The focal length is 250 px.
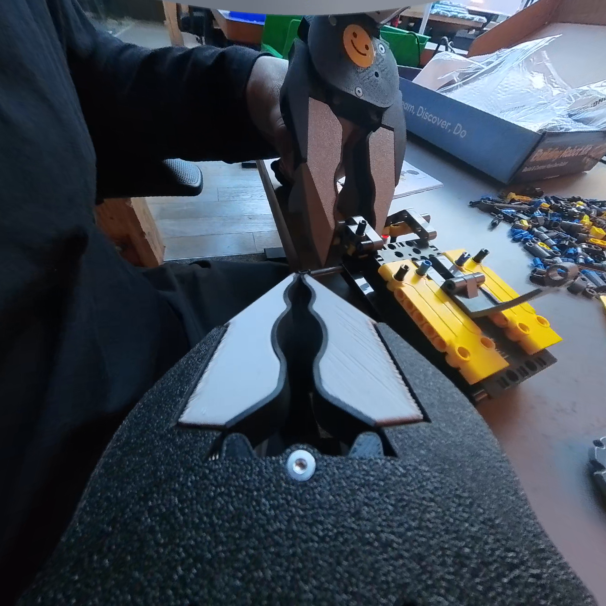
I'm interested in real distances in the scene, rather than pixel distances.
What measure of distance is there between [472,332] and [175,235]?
1371mm

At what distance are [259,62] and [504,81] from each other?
0.358 meters

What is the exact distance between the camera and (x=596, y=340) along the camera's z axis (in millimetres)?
176

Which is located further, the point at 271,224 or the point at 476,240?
the point at 271,224

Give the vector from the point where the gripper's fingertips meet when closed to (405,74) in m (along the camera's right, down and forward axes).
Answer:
(0.191, -0.411, 0.320)

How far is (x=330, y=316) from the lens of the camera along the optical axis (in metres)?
0.102

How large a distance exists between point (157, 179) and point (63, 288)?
231 millimetres

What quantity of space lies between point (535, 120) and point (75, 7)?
525mm

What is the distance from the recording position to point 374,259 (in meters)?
0.157

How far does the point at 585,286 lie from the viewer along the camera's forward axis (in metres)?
0.202

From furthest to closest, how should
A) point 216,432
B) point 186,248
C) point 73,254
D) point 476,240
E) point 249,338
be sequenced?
point 186,248 → point 476,240 → point 73,254 → point 249,338 → point 216,432

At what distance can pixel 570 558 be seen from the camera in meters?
0.101

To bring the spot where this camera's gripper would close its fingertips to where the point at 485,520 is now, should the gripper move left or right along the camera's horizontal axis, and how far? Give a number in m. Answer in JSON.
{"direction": "right", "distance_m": 0.032}

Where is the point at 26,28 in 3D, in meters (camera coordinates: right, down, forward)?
(-0.137, -0.136, 0.126)

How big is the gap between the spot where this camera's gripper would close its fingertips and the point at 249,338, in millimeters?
71

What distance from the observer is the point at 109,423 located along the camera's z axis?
11.6 cm

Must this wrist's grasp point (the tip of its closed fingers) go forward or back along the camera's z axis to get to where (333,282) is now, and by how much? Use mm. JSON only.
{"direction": "forward", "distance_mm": 32}

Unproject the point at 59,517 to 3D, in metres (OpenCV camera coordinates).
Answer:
(-0.094, 0.083, 0.098)

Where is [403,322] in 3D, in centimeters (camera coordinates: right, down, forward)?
(5.5, 1.1, 13.8)

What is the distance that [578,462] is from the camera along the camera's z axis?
12.4 centimetres

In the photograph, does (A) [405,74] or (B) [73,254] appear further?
(A) [405,74]

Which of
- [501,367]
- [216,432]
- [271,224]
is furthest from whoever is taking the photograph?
[271,224]

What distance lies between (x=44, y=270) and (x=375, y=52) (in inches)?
9.23

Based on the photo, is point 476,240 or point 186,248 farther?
point 186,248

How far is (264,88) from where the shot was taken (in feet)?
0.644

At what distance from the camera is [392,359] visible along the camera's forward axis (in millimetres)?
82

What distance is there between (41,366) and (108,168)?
0.263 metres
